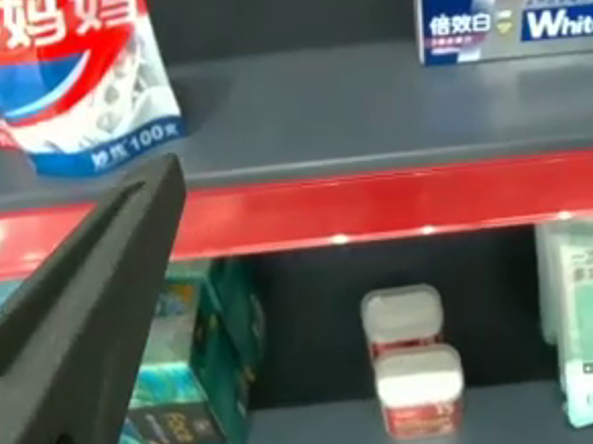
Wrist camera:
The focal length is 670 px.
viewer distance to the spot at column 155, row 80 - 0.395 m
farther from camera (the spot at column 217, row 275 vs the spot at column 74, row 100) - the spot at column 217, row 275
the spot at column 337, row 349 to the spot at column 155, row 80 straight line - 0.462 m
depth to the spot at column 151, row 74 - 0.391 m
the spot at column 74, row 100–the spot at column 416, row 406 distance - 0.423 m
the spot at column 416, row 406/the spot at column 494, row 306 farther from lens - the spot at column 494, row 306
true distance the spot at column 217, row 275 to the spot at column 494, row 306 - 0.320 m
